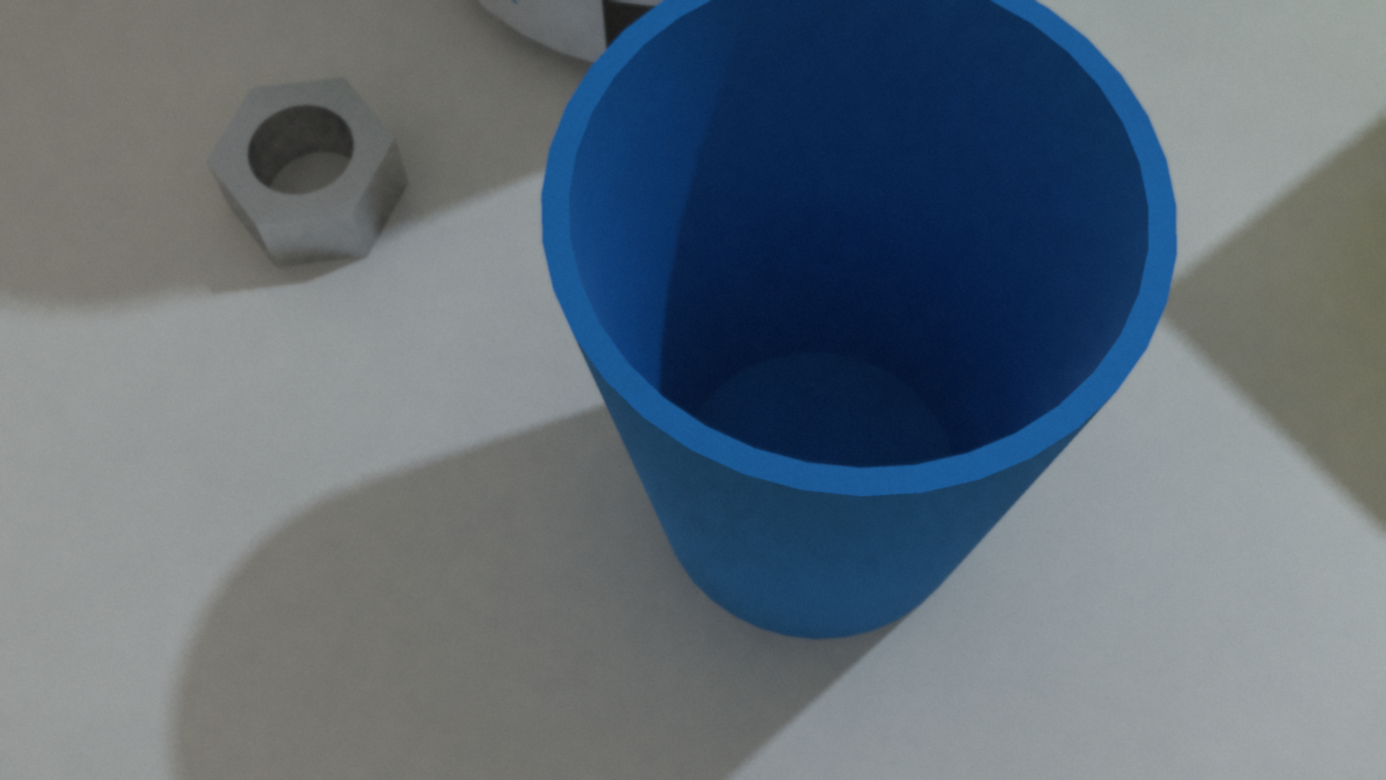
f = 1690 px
- the spot at 761,440 observed depth: 25 centimeters.
- the spot at 368,239 observed depth: 27 centimeters.
- the spot at 918,502 observed depth: 17 centimeters.
- the spot at 892,446 observed depth: 25 centimeters.
- the cup at 851,280 observed depth: 24 centimeters.
- the spot at 1041,483 observed depth: 26 centimeters.
- farther item, the spot at 1029,343 vs the spot at 1090,58: The spot at 1029,343.
